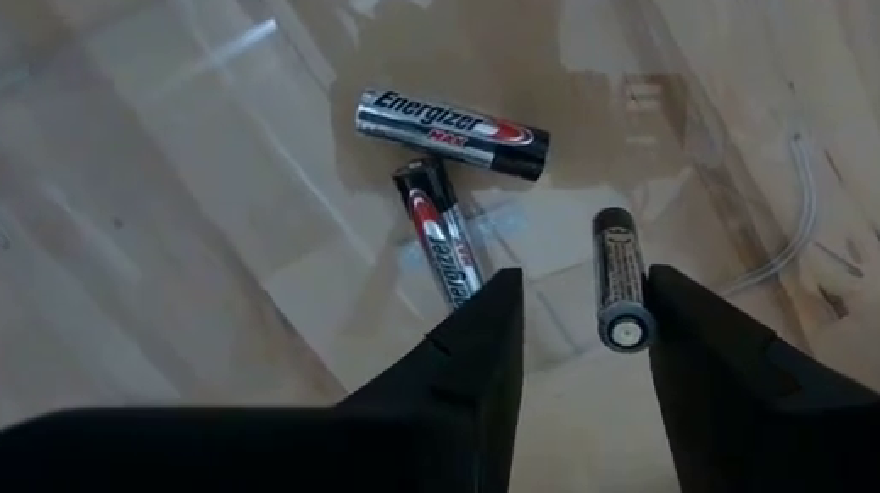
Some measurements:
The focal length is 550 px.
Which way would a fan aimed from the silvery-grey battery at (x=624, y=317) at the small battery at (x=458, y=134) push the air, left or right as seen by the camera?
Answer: Left
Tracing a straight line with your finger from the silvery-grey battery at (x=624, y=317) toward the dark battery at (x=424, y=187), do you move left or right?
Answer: Left
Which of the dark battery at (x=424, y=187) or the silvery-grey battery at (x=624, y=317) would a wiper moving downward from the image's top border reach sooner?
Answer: The dark battery
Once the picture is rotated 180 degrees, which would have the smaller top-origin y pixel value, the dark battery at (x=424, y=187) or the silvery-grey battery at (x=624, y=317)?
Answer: The silvery-grey battery
